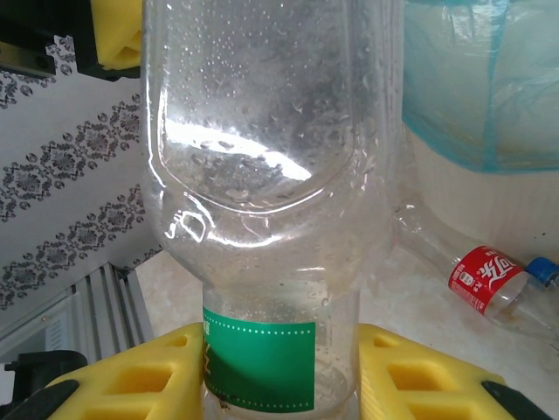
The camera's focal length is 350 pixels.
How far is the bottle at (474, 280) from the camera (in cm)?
36.2
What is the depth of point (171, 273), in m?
0.578
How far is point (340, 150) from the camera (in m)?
0.076
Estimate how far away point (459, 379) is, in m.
0.064
